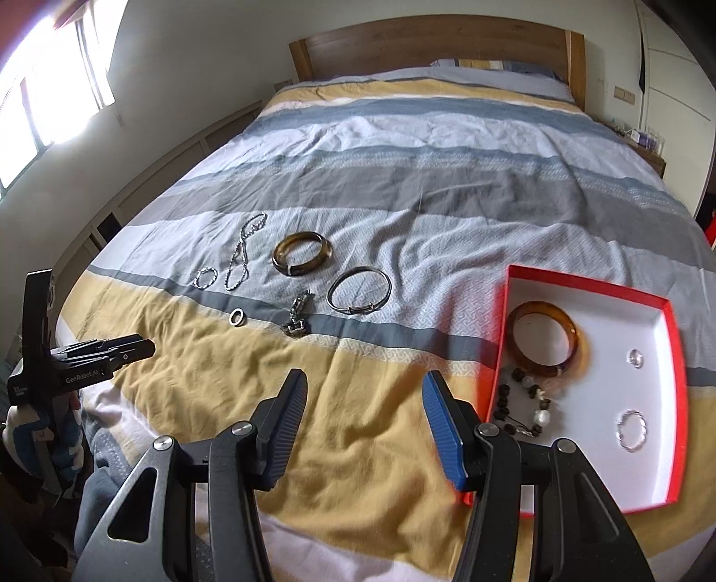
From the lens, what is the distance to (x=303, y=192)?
0.453m

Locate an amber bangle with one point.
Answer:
(543, 338)

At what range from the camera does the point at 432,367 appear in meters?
0.220

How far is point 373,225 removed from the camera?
354 mm

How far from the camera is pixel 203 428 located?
21.2 centimetres

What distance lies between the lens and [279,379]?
24.6cm

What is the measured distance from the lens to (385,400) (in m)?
0.213

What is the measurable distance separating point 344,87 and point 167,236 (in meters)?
1.195

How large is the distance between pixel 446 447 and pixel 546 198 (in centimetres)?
40.6

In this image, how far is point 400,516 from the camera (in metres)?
0.152

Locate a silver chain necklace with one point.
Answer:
[241,250]

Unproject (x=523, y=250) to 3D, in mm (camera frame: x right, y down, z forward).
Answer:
(181, -63, 273)

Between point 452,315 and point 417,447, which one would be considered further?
point 452,315

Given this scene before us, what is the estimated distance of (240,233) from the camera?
0.409 m

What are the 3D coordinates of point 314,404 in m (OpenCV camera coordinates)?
(-0.043, 0.085, 0.225)

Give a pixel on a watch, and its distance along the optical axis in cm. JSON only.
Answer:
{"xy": [298, 318], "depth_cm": 28.7}

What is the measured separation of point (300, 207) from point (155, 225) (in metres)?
0.487

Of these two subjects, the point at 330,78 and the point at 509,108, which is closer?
the point at 509,108

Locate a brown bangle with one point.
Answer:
[302, 253]

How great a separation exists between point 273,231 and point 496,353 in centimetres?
34.4

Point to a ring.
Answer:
(238, 317)

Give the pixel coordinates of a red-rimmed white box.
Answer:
[675,385]

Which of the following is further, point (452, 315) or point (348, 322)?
point (348, 322)
